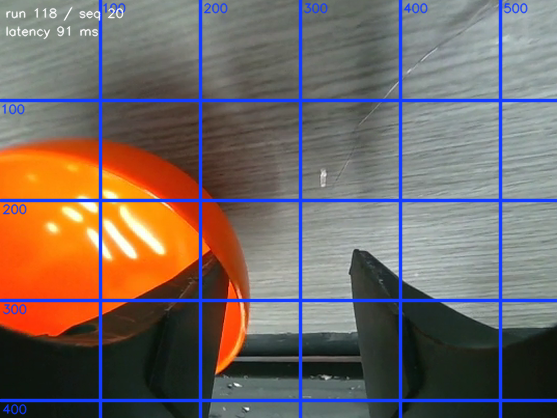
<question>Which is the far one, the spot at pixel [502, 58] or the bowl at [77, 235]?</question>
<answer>the bowl at [77, 235]</answer>
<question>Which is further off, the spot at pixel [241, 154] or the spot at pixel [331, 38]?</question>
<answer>the spot at pixel [241, 154]</answer>
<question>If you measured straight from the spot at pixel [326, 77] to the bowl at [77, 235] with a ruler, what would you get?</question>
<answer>128 mm</answer>
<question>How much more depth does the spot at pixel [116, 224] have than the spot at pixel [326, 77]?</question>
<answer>46 mm</answer>
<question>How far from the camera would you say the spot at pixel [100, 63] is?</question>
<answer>160 mm</answer>
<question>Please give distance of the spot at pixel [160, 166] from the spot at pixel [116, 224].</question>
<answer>66 mm</answer>
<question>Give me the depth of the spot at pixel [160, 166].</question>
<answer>137 mm</answer>
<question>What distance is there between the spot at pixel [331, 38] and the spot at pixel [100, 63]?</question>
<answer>91 mm</answer>
